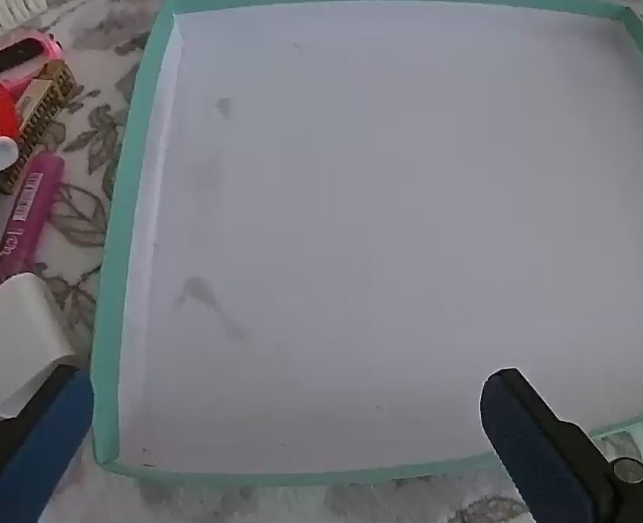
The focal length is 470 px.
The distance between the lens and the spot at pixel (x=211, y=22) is 230 mm.
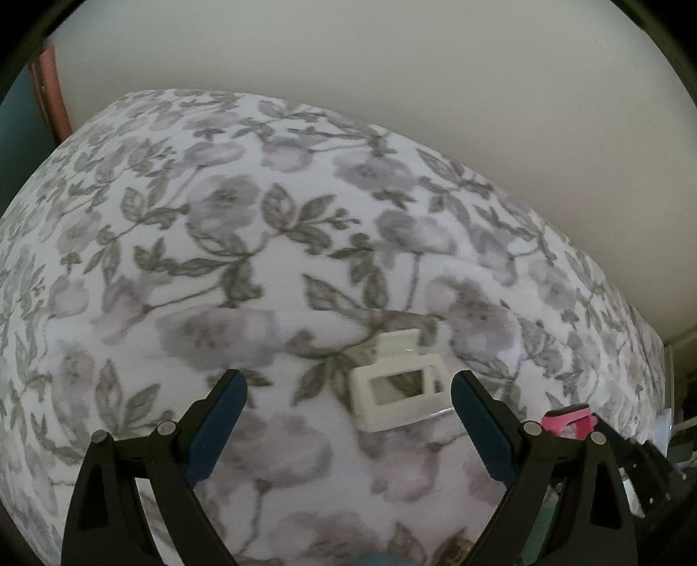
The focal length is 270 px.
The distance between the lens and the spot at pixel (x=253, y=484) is 114 mm.
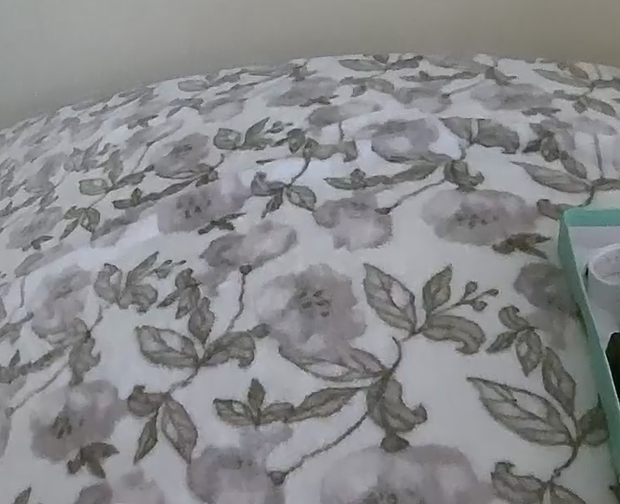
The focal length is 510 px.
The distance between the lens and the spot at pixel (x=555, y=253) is 294 mm.
